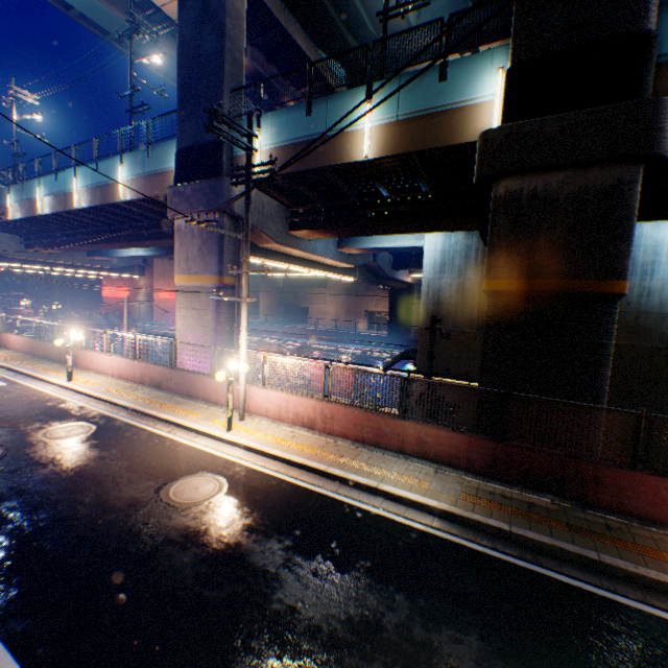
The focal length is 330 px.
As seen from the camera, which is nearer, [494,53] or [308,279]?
[494,53]

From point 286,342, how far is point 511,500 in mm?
21118

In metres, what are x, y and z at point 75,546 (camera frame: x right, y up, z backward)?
(-4.43, -3.64, -5.73)

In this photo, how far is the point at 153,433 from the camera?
10516 mm

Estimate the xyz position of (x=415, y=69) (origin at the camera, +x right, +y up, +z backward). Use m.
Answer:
(6.44, 20.79, -26.25)

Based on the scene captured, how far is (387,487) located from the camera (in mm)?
7703

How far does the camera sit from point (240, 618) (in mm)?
4598

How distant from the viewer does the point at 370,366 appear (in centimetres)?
1992

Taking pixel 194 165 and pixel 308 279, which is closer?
pixel 194 165

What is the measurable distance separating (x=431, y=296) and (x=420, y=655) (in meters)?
17.4

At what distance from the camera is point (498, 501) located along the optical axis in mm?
7395

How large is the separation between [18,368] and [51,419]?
8749 millimetres

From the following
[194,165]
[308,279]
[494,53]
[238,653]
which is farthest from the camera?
[308,279]

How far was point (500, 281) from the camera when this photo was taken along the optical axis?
9.45 m

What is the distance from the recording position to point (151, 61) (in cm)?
1994

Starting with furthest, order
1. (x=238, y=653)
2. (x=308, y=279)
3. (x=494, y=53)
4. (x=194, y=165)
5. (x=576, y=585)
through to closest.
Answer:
1. (x=308, y=279)
2. (x=194, y=165)
3. (x=494, y=53)
4. (x=576, y=585)
5. (x=238, y=653)

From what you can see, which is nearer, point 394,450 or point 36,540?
point 36,540

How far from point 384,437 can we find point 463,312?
1177cm

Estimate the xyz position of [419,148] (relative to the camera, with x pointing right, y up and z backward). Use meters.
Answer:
(2.81, 6.13, -11.05)

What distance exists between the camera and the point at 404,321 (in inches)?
1672

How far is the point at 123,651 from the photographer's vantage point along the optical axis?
4090 millimetres

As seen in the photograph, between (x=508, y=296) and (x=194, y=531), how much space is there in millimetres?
9447

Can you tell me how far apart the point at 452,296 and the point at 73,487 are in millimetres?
18105
